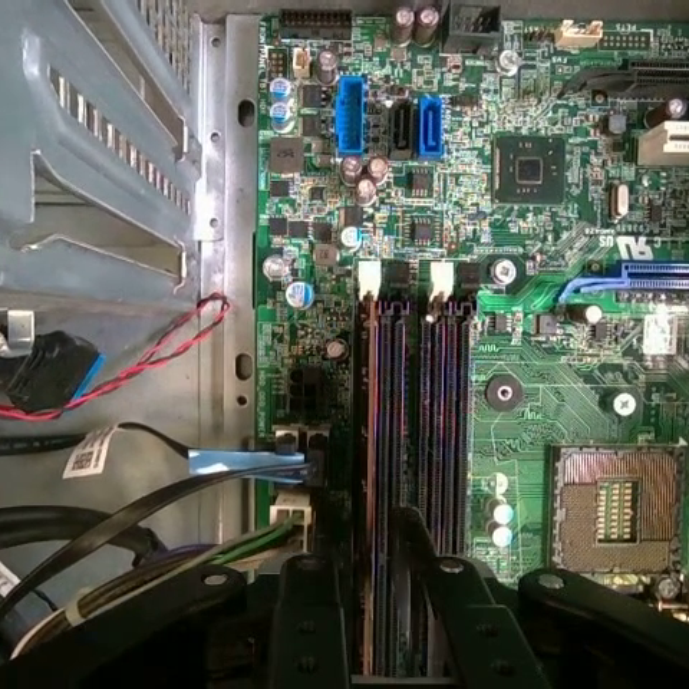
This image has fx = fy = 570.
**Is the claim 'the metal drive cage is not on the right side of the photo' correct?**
yes

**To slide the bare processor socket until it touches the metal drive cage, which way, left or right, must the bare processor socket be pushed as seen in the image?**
left

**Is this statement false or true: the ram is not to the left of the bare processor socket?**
false

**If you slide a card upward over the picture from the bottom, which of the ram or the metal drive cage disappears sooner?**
the ram

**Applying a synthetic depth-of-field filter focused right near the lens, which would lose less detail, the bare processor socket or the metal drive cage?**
the metal drive cage

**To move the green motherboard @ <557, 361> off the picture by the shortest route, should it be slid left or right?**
right

